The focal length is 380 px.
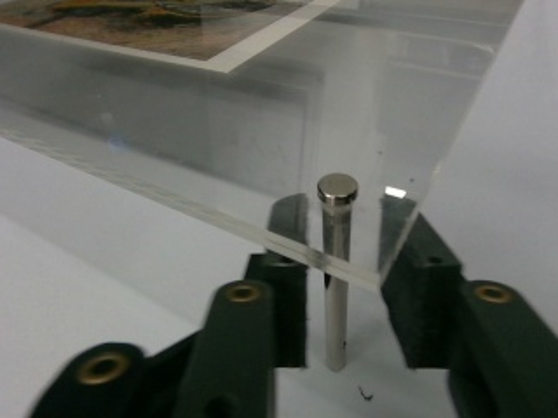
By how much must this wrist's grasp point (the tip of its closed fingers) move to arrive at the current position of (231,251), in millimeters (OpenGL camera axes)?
(-36, -7, -31)

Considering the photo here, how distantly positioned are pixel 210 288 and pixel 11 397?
73mm

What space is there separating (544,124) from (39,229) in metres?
0.223

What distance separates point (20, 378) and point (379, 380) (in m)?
0.121

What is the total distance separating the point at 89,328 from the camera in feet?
0.465

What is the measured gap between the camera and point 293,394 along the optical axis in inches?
4.43

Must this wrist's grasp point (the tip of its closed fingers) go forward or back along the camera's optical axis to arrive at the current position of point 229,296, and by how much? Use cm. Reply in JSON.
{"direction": "back", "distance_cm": 4.1}

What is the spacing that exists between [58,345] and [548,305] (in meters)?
0.166

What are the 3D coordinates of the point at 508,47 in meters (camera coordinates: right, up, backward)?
(0.114, 0.081, -0.179)

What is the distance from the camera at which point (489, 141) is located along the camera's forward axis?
5.88 inches

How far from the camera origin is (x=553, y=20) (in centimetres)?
18.5

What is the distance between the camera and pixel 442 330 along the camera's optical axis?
0.225 feet

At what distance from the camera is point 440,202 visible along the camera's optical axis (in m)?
0.135

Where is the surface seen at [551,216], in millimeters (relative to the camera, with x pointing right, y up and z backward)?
(96, -3, -125)

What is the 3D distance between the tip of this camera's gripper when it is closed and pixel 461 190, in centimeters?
6.1

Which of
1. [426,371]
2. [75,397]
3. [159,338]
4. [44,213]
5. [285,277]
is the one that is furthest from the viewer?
[44,213]

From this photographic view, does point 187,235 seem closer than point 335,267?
No

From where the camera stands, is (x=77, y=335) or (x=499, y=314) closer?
(x=499, y=314)

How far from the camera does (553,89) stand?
158 millimetres

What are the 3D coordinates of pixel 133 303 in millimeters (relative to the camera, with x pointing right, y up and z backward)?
(-53, -35, -143)

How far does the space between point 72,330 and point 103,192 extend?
2.55 inches

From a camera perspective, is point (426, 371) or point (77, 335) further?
point (77, 335)

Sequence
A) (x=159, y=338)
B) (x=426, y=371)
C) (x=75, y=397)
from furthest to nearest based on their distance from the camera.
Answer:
(x=159, y=338) > (x=426, y=371) > (x=75, y=397)

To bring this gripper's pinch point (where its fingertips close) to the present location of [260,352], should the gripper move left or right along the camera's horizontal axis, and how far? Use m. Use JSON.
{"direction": "left", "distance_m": 0.021}

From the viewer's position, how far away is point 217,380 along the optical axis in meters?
0.053

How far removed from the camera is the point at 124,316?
141 millimetres
